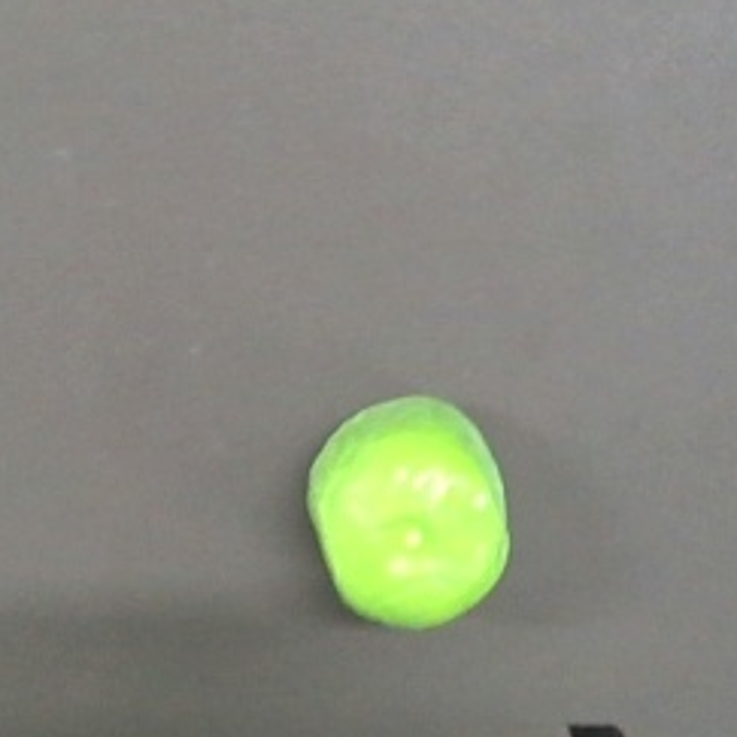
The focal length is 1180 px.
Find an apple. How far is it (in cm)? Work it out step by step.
Position in the image: (413, 508)
Edge pixels: (374, 404), (447, 623)
Size in the image = sqrt((447 - 374)**2 + (623 - 404)**2) = 231 px
Actual size ~ 7.6 cm
Depth = focal length * actual size / size in the image = 1180 * 7.6 / 231 = 38.8 cm
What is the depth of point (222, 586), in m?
0.438
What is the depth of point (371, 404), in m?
0.425
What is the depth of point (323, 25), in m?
0.409
